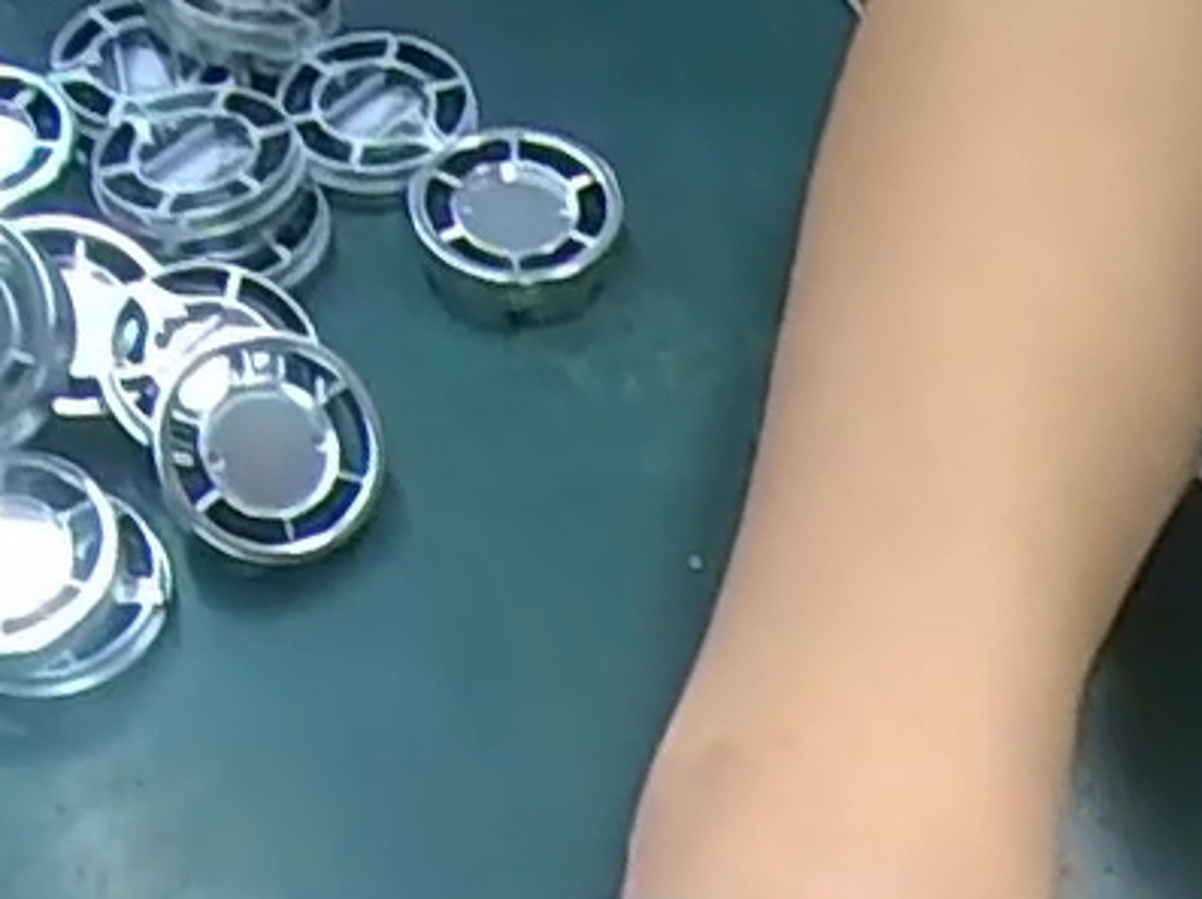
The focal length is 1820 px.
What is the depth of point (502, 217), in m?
0.336
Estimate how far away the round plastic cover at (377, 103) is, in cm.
36.0
